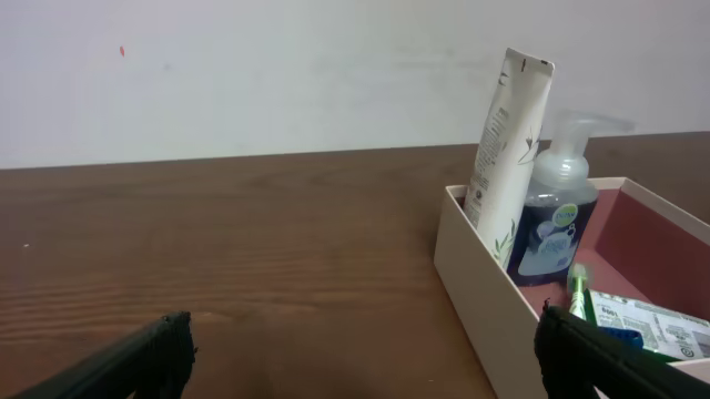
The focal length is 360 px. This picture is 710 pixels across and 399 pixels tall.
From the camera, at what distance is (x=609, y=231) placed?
0.372 metres

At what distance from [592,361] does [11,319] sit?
42.0 centimetres

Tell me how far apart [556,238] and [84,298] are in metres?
0.428

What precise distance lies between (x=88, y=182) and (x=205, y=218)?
0.216m

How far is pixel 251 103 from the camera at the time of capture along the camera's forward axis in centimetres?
55.5

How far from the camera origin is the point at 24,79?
485 millimetres

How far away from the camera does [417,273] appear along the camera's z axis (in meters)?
0.365

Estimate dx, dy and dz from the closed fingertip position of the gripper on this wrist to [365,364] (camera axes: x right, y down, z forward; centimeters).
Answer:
(0.7, 9.2, 18.0)

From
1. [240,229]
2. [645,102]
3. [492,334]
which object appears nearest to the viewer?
[492,334]

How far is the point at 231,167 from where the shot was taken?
56.1 centimetres

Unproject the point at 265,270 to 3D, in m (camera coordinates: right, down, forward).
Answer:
(-0.093, 0.071, 0.362)

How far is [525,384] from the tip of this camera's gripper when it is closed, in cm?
17.4

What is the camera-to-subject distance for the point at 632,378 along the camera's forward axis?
64 mm

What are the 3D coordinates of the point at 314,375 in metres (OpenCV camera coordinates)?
(-0.032, 0.131, 0.267)

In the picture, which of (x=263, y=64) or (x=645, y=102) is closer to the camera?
(x=263, y=64)

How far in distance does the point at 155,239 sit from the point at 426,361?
1.036 feet

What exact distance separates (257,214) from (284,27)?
27.1cm

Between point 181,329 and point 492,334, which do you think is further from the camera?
point 492,334

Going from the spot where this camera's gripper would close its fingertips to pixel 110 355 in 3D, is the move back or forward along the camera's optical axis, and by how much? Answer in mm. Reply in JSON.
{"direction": "back", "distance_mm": 25}

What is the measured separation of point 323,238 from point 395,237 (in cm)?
8.2

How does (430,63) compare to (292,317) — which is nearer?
(292,317)

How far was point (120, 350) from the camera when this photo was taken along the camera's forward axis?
7.3 cm

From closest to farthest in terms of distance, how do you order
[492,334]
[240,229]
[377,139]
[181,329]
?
[181,329] → [492,334] → [240,229] → [377,139]

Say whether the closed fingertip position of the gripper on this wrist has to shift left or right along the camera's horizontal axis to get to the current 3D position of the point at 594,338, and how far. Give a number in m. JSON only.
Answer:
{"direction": "right", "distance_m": 0.052}

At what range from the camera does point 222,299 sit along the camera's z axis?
329 millimetres

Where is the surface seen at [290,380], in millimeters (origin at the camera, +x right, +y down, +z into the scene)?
(-50, 132, 263)

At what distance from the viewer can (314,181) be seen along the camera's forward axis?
1.729 feet
